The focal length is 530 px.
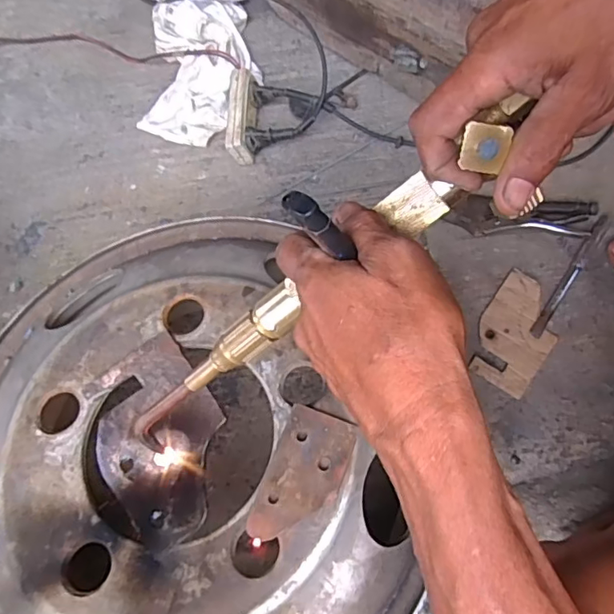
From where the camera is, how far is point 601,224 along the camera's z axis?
667 mm

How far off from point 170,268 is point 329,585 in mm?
296

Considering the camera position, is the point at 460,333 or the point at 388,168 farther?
the point at 388,168

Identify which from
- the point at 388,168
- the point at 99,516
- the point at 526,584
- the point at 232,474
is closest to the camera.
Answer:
the point at 526,584

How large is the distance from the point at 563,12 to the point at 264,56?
0.729 metres

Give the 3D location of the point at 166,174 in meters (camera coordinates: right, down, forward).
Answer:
(-0.194, -0.193, 0.792)

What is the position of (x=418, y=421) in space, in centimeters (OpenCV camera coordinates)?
(4.5, 4.4, 20.3)

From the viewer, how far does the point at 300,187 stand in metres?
0.748

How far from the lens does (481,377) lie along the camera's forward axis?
615 mm

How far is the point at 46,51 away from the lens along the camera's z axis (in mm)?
913

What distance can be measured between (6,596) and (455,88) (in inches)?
18.21

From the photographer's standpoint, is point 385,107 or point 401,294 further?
point 385,107

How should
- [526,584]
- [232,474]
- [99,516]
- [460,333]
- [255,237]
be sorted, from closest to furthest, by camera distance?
[526,584]
[460,333]
[99,516]
[255,237]
[232,474]

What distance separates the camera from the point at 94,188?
2.636 feet

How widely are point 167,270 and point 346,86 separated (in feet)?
1.537

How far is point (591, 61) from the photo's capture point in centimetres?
20.7

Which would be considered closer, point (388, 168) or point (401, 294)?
point (401, 294)

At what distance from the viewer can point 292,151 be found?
30.57 inches

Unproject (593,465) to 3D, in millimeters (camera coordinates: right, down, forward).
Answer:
(332, 181, 571)

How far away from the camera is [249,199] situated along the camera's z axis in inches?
29.77

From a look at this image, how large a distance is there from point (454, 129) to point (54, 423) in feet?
1.266

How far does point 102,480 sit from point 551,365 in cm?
49.2

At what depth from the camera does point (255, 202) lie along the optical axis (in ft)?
2.469
